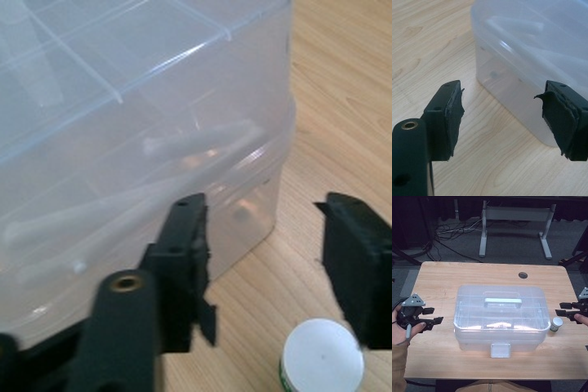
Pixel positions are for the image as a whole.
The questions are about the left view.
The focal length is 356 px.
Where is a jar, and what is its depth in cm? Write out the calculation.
Location: (320, 358)
Endpoints: (283, 355), (363, 355)
Apparent span = 363 − 283 = 80 px
Actual span ≈ 3.9 cm
Distance = focal length × actual span ÷ apparent span = 356 × 3.9 ÷ 80 = 17.4 cm
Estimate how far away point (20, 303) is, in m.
0.134
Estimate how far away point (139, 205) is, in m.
0.149
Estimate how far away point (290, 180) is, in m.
0.301
